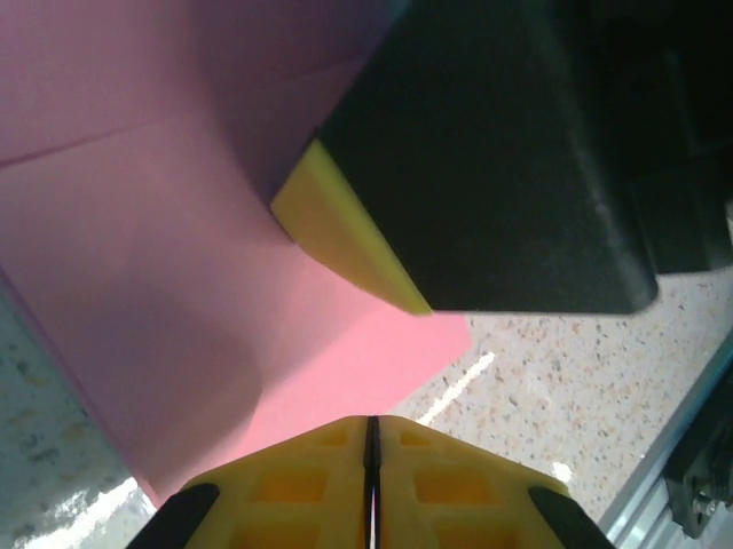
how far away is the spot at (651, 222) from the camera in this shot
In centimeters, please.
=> 6.3 cm
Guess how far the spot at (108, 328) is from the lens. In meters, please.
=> 0.086 m
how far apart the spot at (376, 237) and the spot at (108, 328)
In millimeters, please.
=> 57 mm
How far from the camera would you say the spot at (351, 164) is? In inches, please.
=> 2.5 in
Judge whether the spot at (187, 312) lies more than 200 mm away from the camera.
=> Nope
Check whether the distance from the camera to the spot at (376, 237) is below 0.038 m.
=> Nope
